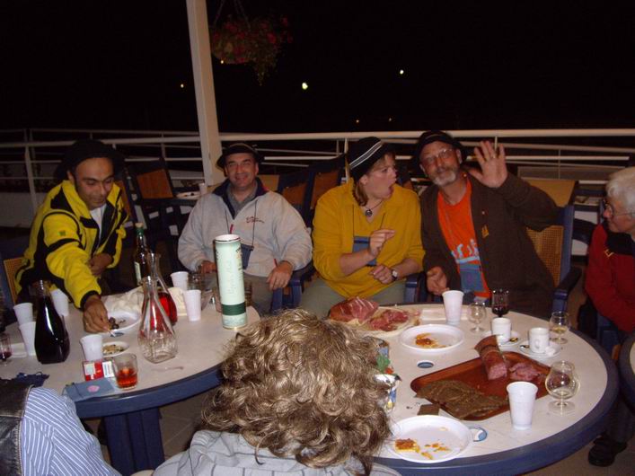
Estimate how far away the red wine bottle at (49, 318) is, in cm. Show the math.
Edge pixels: (46, 281), (46, 364)
Actual size ≈ 26.4 cm
Size in the image = 364 - 281 = 83 px
Focal length ≈ 700 px
Depth = focal length * actual size / size in the image = 700 * 26.4 / 83 = 222.7 cm
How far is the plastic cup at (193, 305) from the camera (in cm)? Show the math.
Edge pixels: (192, 289), (192, 321)
Actual size ≈ 12.2 cm
Size in the image = 321 - 289 = 32 px
Depth = focal length * actual size / size in the image = 700 * 12.2 / 32 = 266.9 cm
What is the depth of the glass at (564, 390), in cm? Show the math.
Edge pixels: (556, 361), (568, 412)
Actual size ≈ 13.0 cm
Size in the image = sqrt((568 - 556)^2 + (412 - 361)^2) = 52 px
Depth = focal length * actual size / size in the image = 700 * 13.0 / 52 = 175.0 cm
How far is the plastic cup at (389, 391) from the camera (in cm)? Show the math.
Edge pixels: (379, 373), (390, 413)
Actual size ≈ 10.5 cm
Size in the image = sqrt((390 - 379)^2 + (413 - 373)^2) = 41 px
Depth = focal length * actual size / size in the image = 700 * 10.5 / 41 = 179.3 cm
